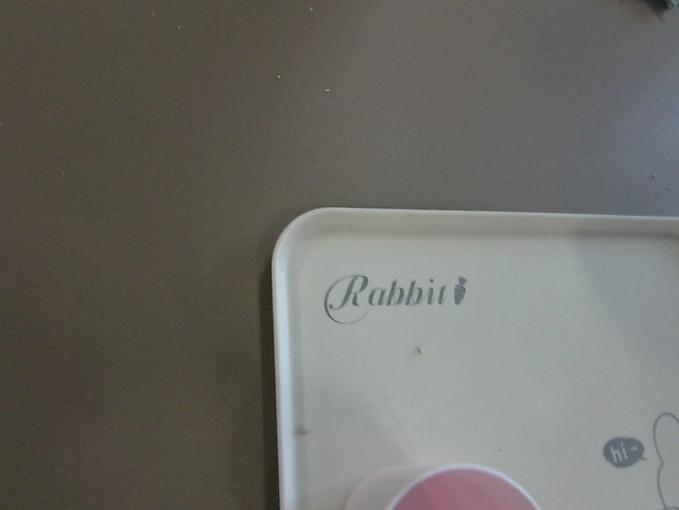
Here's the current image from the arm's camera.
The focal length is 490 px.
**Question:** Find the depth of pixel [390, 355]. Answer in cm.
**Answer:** 27.3 cm

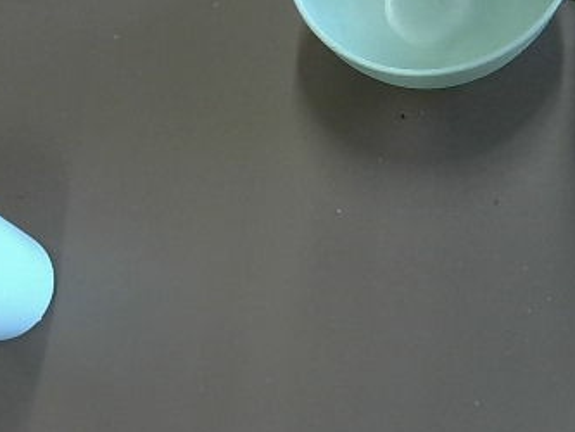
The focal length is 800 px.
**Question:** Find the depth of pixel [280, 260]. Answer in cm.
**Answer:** 40.2 cm

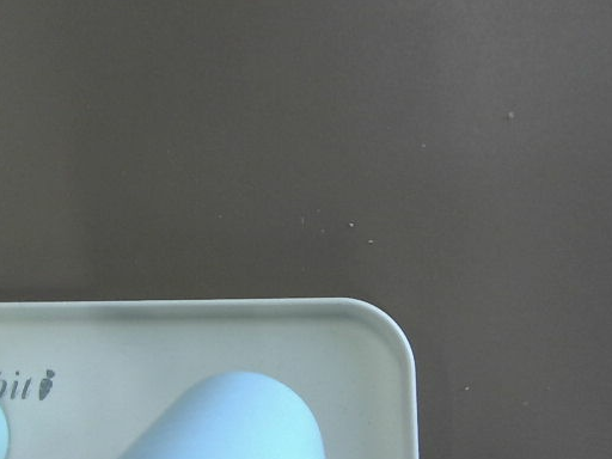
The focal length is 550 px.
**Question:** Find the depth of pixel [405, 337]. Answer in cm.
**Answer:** 25.1 cm

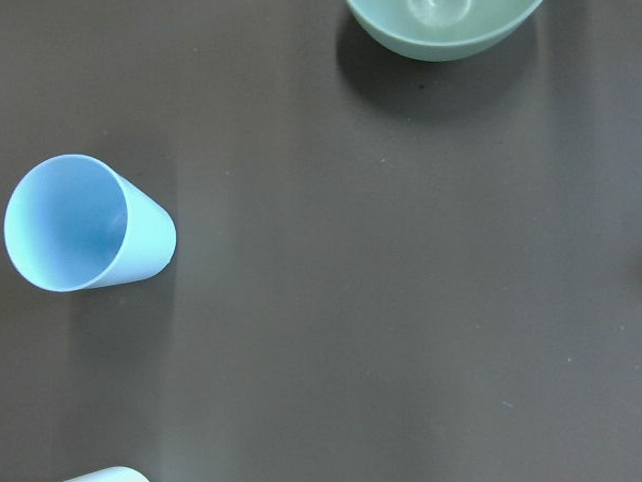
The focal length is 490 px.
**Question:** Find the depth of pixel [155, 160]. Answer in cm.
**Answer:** 36.1 cm

